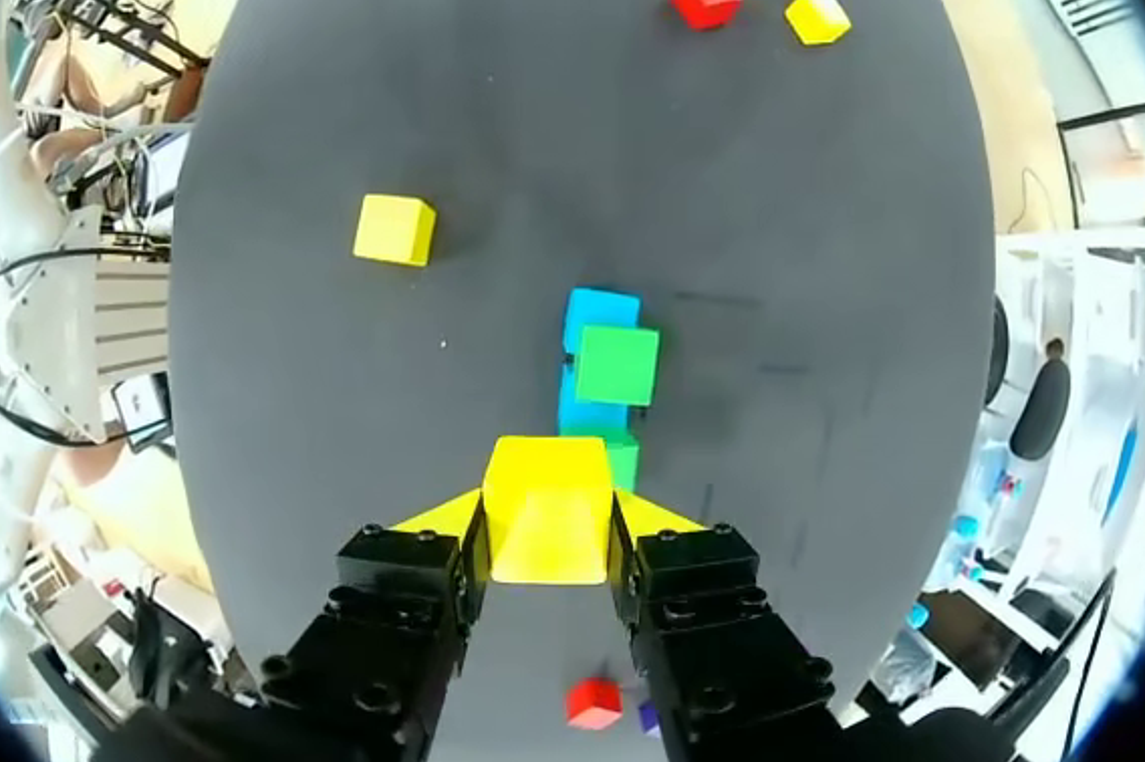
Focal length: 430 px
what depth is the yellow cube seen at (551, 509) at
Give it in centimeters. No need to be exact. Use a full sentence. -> The camera sees the yellow cube seen at (551, 509) at a depth of 9 cm.
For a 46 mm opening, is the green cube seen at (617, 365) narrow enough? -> Yes
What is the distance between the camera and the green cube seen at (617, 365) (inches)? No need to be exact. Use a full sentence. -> The camera is separated from the green cube seen at (617, 365) by 7 in.
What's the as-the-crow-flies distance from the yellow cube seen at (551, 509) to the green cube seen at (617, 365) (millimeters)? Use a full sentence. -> The segment joining the yellow cube seen at (551, 509) and the green cube seen at (617, 365) has a length of 82 mm.
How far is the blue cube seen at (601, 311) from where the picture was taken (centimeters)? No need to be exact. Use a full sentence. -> From the lens, the blue cube seen at (601, 311) is about 19 cm away.
